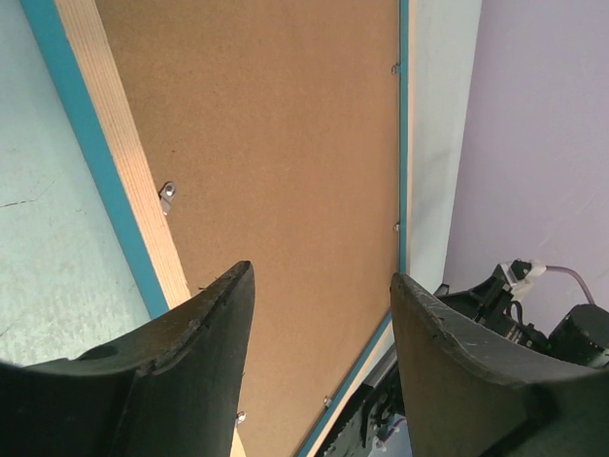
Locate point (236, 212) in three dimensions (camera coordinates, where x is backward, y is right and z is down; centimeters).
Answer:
(-24.8, -4.0, -0.9)

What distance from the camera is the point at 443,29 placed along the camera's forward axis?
521mm

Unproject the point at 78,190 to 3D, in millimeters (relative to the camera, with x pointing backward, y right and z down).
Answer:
(-177, -93, -16)

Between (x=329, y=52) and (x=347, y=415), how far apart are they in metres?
0.409

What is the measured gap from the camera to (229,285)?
123mm

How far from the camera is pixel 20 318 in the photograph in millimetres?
168

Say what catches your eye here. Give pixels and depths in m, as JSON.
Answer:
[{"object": "wood rail", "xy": [122, 172], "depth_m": 0.173}, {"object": "backing board", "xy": [273, 143], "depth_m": 0.265}]

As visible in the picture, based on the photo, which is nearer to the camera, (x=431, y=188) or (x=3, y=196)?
(x=3, y=196)

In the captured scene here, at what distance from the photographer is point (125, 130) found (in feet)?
0.558

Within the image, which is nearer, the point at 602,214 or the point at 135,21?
the point at 135,21

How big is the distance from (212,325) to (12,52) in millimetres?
126

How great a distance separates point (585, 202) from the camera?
0.695m

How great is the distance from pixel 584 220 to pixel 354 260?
535 mm

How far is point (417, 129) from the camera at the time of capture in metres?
0.512

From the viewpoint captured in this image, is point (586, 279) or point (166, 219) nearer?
point (166, 219)

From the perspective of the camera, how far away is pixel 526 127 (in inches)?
28.13

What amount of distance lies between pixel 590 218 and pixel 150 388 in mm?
822

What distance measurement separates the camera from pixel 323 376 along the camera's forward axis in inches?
15.93
